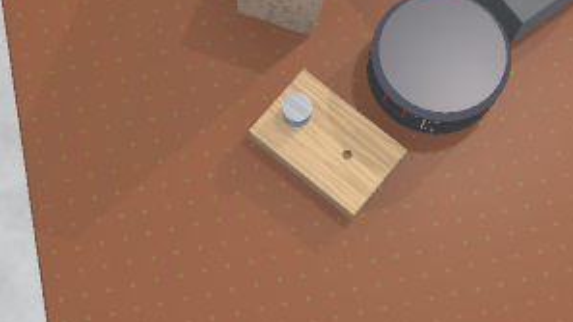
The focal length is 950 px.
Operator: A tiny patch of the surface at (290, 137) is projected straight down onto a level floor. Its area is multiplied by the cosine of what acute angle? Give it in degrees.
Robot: Approximately 1°
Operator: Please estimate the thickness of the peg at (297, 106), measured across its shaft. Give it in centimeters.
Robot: Approximately 1.8 centimeters
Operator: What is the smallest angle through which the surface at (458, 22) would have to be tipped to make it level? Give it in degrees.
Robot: Approximately 0°
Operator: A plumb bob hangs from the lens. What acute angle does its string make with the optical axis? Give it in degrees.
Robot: Approximately 16°
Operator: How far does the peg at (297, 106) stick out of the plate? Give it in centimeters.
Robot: Approximately 1.2 centimeters
